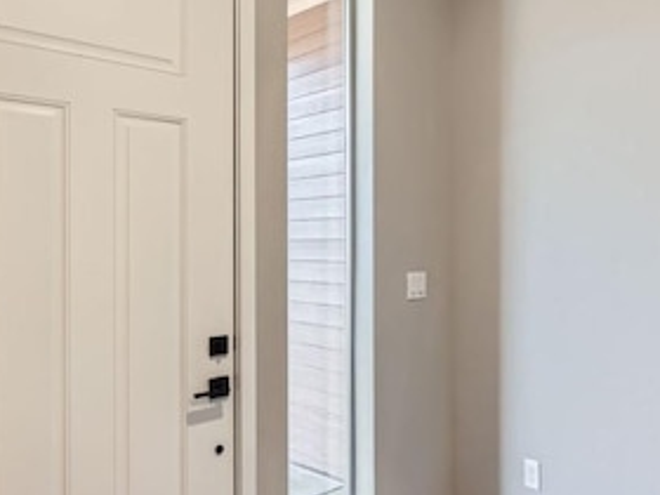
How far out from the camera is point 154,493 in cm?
203

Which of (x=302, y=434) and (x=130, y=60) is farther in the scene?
(x=302, y=434)

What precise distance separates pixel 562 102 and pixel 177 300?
1.57 metres

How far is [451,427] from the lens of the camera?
2.81m

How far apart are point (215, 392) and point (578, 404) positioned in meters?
1.33

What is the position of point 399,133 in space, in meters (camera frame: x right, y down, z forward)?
(0.31, -0.48, 2.62)

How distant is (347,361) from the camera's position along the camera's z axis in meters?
2.67

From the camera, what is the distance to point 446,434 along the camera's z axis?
2.80 meters

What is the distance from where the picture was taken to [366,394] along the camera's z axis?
2.58m

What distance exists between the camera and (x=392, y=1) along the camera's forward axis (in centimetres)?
259

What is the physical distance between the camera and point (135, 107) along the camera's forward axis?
6.52 feet

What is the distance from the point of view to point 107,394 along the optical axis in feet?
6.42

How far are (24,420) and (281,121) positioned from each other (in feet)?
3.85

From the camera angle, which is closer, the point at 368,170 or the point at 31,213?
the point at 31,213

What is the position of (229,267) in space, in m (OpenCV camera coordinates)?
(-0.30, 0.07, 2.17)

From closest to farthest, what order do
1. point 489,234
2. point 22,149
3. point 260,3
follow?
point 22,149, point 260,3, point 489,234

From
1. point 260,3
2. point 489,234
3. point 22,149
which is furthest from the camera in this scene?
point 489,234

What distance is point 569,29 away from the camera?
2.31 metres

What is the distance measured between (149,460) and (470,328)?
1376 millimetres

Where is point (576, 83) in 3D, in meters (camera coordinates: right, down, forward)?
(0.96, -0.64, 2.29)

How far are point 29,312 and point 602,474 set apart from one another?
1.95 metres

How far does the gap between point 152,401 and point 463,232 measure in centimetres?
144

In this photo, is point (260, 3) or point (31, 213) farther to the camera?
point (260, 3)
